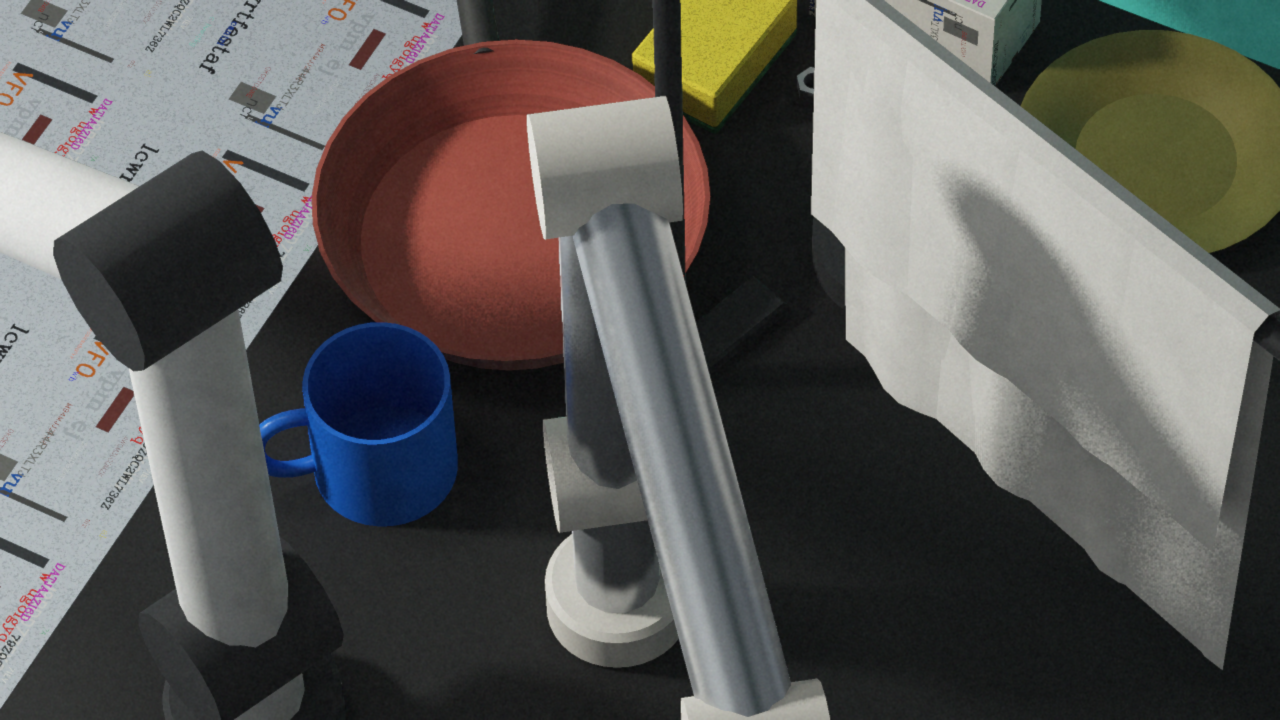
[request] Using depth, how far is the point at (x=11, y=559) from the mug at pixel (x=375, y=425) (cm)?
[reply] Around 78 cm.
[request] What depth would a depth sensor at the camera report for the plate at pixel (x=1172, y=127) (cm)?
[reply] About 285 cm.
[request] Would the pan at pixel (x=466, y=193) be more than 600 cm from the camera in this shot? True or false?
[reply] False
